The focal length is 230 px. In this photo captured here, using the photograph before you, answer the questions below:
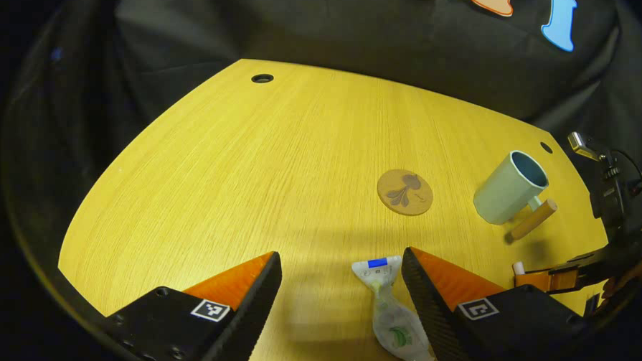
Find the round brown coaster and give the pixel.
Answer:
(405,191)

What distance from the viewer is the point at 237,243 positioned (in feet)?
0.718

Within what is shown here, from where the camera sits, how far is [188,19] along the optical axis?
39.4 cm

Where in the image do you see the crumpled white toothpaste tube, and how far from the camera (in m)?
(394, 317), 0.165 m

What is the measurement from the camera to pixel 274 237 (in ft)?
0.754

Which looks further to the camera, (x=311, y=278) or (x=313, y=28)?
(x=313, y=28)

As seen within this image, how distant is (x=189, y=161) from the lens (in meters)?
0.282

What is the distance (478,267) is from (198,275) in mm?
311

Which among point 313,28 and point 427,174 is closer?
point 427,174

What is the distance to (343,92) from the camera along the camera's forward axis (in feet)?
1.491

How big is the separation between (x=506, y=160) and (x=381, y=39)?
1.395 ft

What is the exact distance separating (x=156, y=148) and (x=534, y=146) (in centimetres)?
85.9

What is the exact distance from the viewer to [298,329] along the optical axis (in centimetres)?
16.8

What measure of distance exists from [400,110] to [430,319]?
442 mm

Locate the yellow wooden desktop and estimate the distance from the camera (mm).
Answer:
(256, 170), 287 mm

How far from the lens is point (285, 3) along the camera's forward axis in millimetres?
380

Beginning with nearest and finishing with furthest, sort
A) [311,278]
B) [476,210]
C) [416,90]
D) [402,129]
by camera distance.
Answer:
[311,278] → [476,210] → [402,129] → [416,90]

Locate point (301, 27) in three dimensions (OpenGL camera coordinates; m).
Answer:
(-0.058, 0.412, -0.436)

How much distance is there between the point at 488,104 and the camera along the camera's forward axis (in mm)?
502

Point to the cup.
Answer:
(508,188)

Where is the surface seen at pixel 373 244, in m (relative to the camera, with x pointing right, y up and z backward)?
(0.055, -0.079, -0.235)
